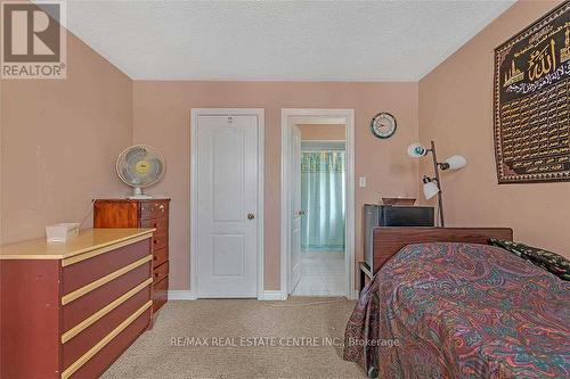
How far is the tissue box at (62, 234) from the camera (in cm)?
189.1
